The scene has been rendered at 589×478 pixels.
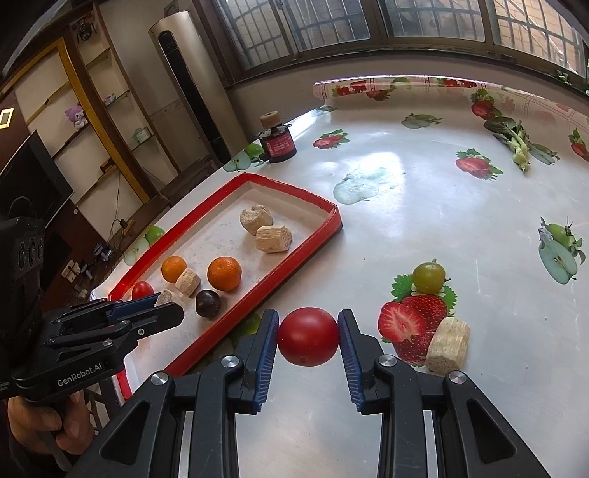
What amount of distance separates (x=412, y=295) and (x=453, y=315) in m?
0.040

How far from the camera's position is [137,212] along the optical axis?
5.874 feet

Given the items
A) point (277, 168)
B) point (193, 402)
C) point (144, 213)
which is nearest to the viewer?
point (193, 402)

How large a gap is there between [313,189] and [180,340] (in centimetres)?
25.4

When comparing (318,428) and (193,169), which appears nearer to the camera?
(318,428)

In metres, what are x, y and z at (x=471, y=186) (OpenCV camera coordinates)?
(0.221, -0.071, 0.236)

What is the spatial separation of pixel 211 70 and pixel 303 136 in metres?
1.677

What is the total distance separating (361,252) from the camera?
0.742ft

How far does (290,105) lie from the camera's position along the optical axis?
63.02 inches

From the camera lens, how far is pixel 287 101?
1590mm

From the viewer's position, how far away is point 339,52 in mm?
1139

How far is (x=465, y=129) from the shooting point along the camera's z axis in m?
0.338

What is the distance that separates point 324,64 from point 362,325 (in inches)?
61.27

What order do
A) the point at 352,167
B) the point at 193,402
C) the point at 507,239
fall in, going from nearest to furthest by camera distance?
the point at 193,402 → the point at 507,239 → the point at 352,167

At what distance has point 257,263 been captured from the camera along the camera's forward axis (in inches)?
10.16

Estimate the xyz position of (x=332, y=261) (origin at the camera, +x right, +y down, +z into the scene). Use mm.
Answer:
(37, 21, 230)

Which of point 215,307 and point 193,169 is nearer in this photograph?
point 215,307

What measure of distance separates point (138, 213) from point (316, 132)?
75.11 inches

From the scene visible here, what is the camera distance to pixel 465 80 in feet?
1.014

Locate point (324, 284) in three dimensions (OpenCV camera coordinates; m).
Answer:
(0.028, 0.041, 0.215)

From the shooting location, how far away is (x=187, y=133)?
1.882 metres

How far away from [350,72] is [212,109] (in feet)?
3.628

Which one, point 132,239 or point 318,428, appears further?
point 132,239
